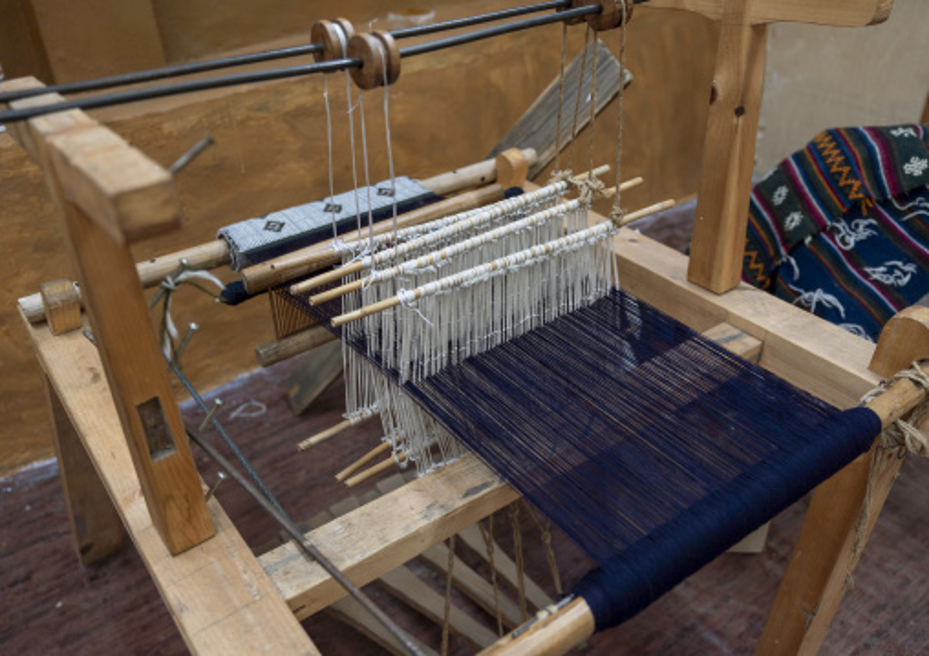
In the real world, how wide is the wooden board at (388, 532)?
A) 0.05 meters
B) 0.02 meters
C) 0.09 meters
D) 0.03 meters
=> C
how long is the thing, the hanging string at (388, 137)
A) 0.09 meters
B) 0.16 meters
C) 0.29 meters
=> C
Is it the wooden dowel rod at (222, 247) or the hanging string at (388, 137) that's farther from the camera?
A) the hanging string
B) the wooden dowel rod
=> B
Please report the distance between the lens and the wooden board at (388, 532).
A) 1.67 meters
B) 2.95 meters
C) 5.22 meters
D) 0.94 meters
=> A
